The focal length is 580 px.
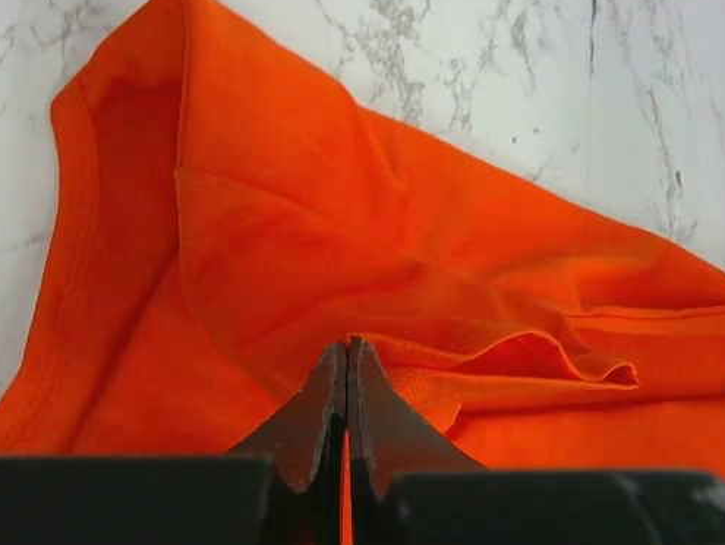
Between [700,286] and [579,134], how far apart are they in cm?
13.8

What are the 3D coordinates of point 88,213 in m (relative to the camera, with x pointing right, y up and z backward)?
(-0.104, 0.022, -0.216)

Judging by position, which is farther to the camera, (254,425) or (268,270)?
(254,425)

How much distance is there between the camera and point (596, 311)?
34.5 cm

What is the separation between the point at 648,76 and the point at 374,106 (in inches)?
10.52

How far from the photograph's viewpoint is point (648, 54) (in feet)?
1.473

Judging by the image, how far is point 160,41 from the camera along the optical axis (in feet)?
0.707

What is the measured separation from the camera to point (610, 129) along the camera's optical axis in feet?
1.347

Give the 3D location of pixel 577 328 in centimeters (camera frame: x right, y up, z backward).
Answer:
(12.6, -3.3, -33.6)

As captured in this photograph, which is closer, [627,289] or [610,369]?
[610,369]

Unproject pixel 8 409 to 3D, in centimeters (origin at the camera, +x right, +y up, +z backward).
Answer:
(-12.3, -4.7, -19.3)

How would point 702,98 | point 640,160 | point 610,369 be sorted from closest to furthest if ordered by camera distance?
point 610,369 < point 640,160 < point 702,98

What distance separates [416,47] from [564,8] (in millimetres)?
146

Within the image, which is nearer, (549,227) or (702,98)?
(549,227)

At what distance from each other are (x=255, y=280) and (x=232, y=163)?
4.4 centimetres

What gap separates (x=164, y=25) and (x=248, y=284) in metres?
0.102

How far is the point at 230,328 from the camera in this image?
203 millimetres

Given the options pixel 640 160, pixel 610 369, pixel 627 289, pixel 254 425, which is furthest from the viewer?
pixel 640 160

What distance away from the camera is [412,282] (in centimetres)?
24.5

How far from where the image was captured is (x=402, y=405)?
101mm

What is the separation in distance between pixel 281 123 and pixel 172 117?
4.4 cm

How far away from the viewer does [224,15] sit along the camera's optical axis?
215 millimetres

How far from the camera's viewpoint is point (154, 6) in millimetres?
213
